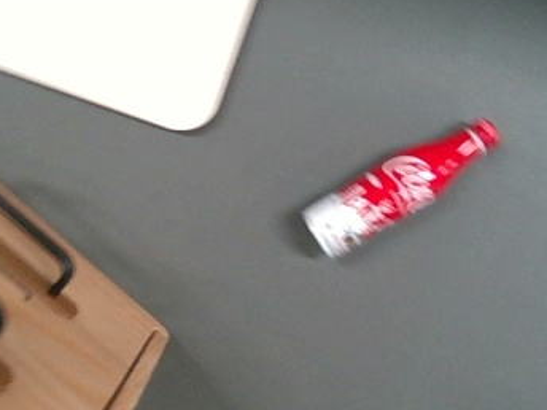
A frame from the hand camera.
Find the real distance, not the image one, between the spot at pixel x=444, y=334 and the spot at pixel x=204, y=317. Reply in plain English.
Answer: Measured point to point, the spot at pixel x=444, y=334 and the spot at pixel x=204, y=317 are 241mm apart.
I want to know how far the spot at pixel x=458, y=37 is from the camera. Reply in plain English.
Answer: The distance between the lens and the spot at pixel x=458, y=37 is 583mm.
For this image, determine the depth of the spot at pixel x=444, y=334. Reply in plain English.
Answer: The spot at pixel x=444, y=334 has a depth from the camera of 611mm.
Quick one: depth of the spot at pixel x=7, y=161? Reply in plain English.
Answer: The camera sees the spot at pixel x=7, y=161 at a depth of 587mm.
